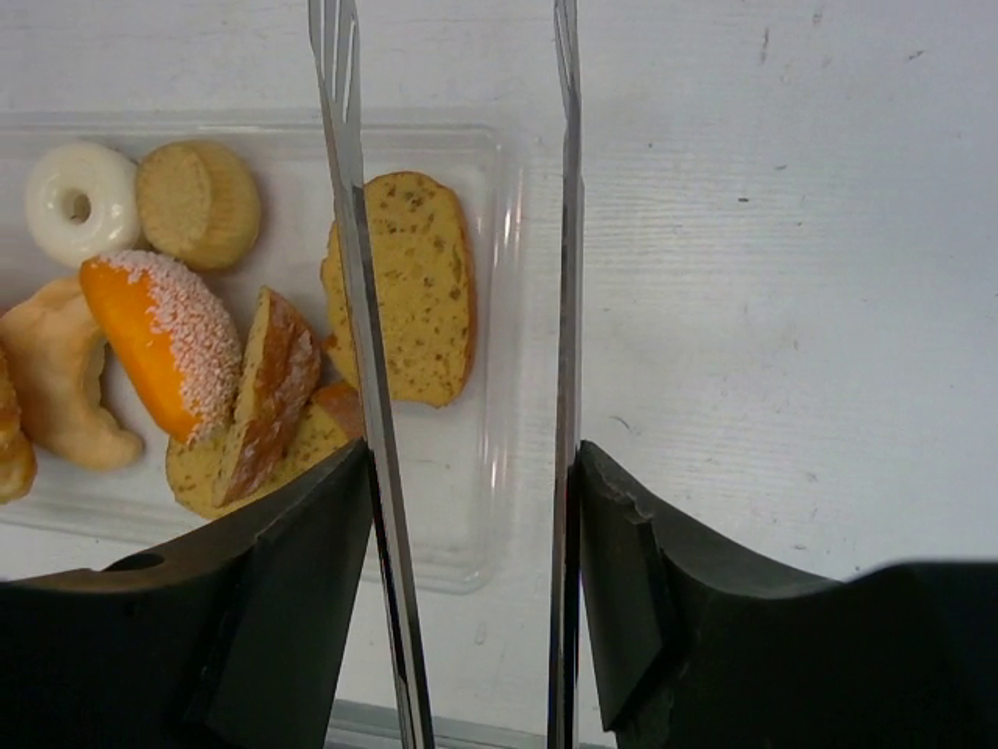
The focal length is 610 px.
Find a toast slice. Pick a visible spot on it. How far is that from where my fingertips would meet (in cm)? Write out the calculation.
Where the fingertips would meet: pixel (473, 451), depth ≈ 14.9 cm
Toast slice: pixel (278, 381), depth ≈ 28.5 cm
Forward = object depth - fingertip depth = 28.5 - 14.9 = 13.6 cm
Right of the fingertips ≈ -9.7 cm
Down from the fingertips ≈ -1.8 cm
Total distance = √(forward² + right² + down²) = √(13.6² + (-9.7)² + (-1.8)²) = 16.8 cm
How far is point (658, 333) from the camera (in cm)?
30.5
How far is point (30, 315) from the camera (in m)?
0.325
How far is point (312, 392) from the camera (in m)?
0.325
